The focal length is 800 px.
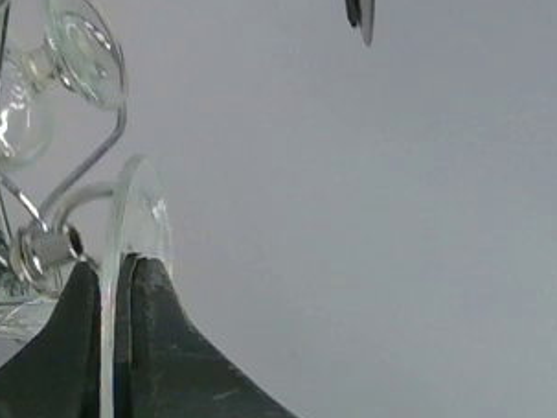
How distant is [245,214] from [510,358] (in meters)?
0.28

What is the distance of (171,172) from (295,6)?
19.2 cm

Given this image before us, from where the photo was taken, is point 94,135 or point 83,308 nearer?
point 83,308

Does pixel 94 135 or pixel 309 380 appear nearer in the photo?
pixel 94 135

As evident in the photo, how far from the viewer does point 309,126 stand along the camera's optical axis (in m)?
0.74

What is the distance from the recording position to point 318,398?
82.1 cm

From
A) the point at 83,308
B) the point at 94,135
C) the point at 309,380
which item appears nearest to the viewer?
the point at 83,308

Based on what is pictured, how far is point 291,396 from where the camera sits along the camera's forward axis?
82.2 cm

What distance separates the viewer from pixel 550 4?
0.70m

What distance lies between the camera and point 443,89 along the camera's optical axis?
0.73m

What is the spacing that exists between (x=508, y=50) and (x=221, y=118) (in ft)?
0.83

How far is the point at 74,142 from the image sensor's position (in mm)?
754

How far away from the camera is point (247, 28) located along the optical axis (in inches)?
28.37

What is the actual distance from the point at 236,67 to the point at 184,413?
0.67 metres

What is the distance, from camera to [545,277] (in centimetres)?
77.1

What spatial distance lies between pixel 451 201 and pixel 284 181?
5.86 inches

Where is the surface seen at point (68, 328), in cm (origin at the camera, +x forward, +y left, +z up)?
(10.3, 2.8, -1.6)

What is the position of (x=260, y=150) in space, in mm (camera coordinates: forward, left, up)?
(752, 20, 55)

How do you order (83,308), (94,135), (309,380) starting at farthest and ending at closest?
(309,380), (94,135), (83,308)

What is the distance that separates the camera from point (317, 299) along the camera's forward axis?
0.79 meters

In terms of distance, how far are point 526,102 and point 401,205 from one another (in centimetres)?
13.6

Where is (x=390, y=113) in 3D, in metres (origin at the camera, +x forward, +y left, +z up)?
(0.735, -0.096, 0.086)
